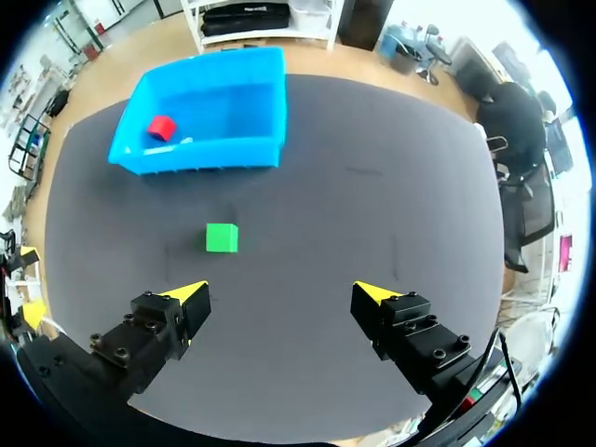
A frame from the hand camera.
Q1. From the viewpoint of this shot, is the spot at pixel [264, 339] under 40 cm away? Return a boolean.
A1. true

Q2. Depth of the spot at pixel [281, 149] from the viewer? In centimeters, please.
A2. Approximately 24.6 cm.

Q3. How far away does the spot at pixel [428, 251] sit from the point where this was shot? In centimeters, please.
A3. Approximately 23.3 cm.

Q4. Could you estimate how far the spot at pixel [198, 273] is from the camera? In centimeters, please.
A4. Maybe 22.1 cm.

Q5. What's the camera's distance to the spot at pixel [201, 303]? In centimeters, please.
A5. It's 8.9 cm away.

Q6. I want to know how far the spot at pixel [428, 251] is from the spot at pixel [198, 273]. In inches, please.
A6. ~12.5 in

